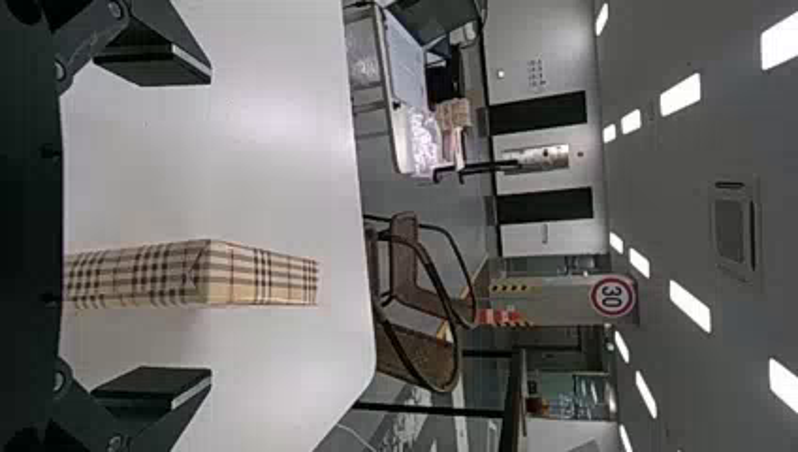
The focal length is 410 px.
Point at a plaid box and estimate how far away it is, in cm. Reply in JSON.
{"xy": [192, 274], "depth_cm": 18.9}
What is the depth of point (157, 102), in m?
0.300
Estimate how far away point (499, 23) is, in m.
9.048
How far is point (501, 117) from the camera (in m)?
9.567
